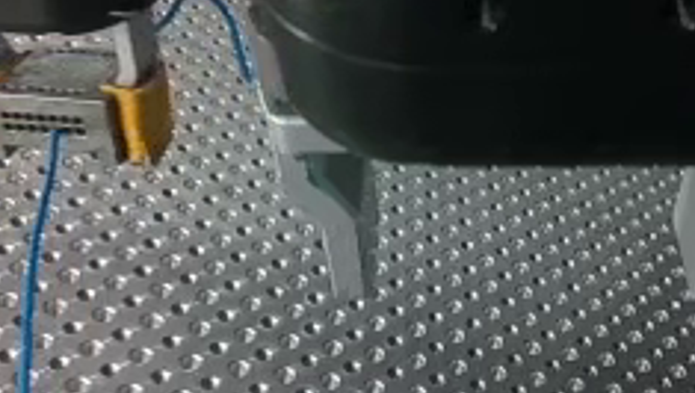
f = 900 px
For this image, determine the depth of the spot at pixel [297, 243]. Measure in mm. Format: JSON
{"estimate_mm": 469}
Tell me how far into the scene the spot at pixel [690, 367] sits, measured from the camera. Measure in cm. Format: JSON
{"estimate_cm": 45.3}
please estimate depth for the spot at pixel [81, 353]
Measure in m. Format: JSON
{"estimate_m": 0.392}
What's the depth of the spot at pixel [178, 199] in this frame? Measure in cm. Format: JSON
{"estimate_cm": 47.9}
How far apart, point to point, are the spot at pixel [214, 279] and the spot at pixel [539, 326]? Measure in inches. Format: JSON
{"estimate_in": 6.5}
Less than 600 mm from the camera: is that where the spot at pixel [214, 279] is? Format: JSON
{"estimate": true}
